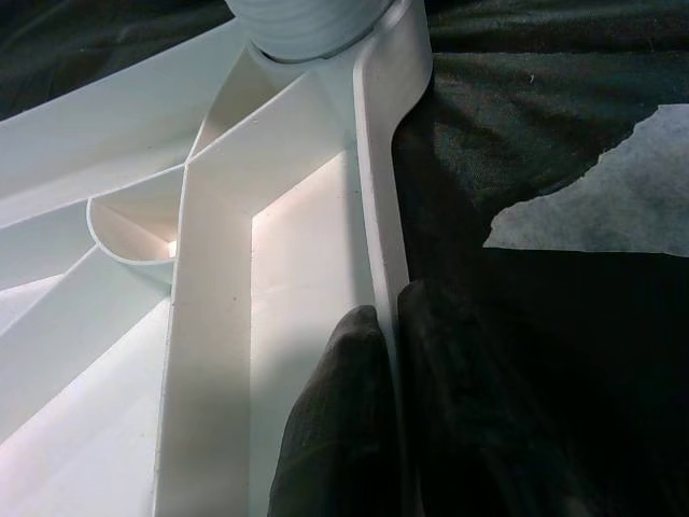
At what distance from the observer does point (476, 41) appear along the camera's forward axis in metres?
0.140

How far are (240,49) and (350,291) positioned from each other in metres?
0.104

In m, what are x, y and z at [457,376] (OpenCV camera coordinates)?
(0.016, 0.017, 0.064)

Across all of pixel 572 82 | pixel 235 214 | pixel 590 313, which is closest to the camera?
pixel 590 313

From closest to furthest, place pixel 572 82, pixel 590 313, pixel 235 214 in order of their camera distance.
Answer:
pixel 590 313 < pixel 572 82 < pixel 235 214

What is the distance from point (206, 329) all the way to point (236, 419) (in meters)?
0.027

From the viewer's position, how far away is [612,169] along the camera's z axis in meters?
0.111

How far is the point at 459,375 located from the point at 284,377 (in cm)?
7.0

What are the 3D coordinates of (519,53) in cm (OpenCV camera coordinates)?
(5.3, -6.4, 13.4)

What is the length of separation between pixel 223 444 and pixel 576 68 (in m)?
0.142

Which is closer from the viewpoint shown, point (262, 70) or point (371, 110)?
point (371, 110)

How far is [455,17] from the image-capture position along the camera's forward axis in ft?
0.480

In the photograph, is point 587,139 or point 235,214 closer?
point 587,139

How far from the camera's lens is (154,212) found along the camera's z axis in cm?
15.7

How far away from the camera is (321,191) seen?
0.149 m

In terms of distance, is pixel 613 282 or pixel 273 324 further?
pixel 273 324

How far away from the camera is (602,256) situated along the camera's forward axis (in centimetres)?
10.4

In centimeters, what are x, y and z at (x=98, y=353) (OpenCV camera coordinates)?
(-9.4, 3.5, 16.4)

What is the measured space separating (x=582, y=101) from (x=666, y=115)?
20 mm

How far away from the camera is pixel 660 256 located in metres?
0.100

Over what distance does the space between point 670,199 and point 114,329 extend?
0.582ft

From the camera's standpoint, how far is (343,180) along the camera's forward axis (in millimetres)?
146

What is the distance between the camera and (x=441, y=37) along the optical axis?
0.147m
